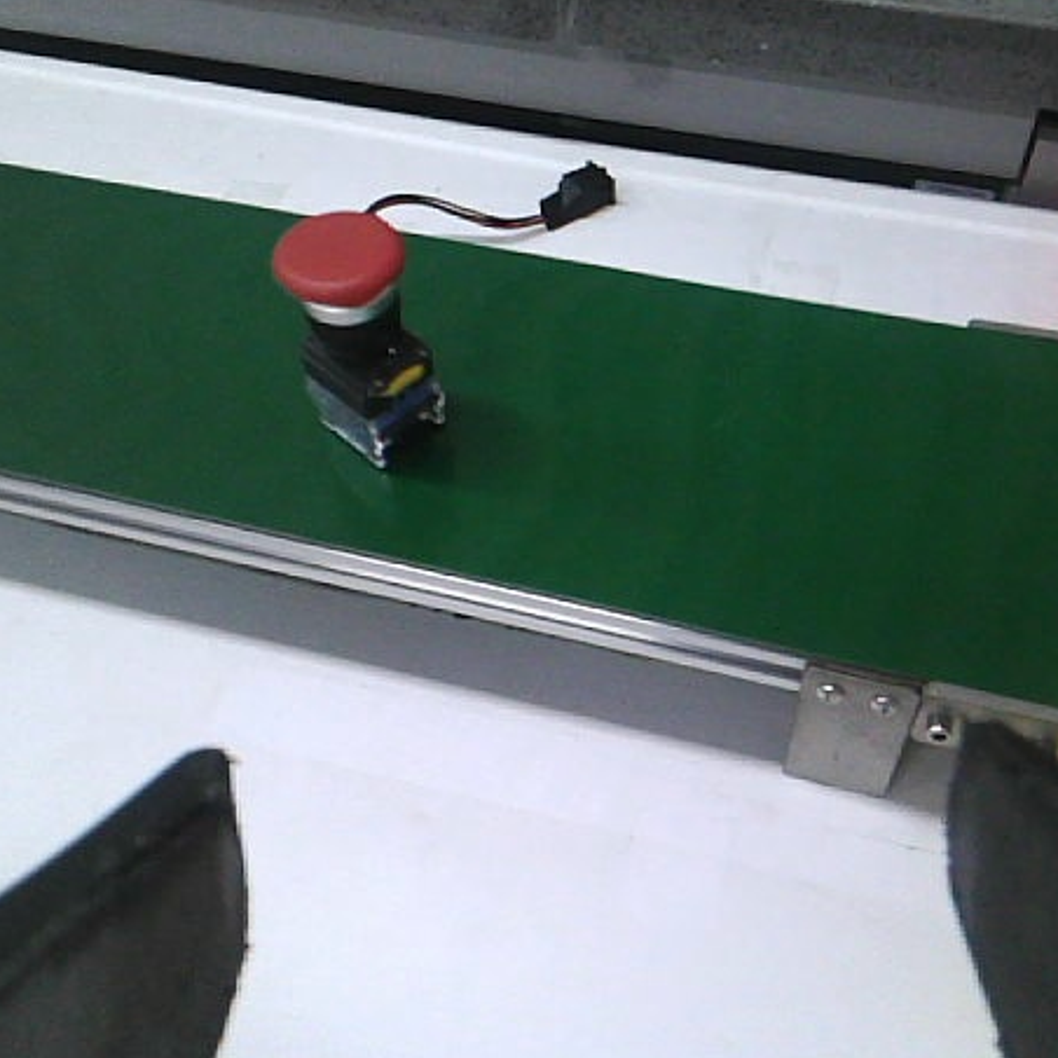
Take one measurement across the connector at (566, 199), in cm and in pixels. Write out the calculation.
Real size: about 4.0 cm
Edges: (541, 212), (612, 177)
Size in the image = sqrt((612 - 541)^2 + (212 - 177)^2) = 79 px
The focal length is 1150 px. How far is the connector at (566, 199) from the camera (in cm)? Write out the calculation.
Depth = focal length * real size / size in the image = 1150 * 4.0 / 79 = 58.2 cm
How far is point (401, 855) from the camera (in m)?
0.373
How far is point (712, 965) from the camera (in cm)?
34.9
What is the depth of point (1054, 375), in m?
0.397
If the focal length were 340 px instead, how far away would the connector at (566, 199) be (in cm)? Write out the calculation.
Depth = focal length * real size / size in the image = 340 * 4.0 / 79 = 17.2 cm
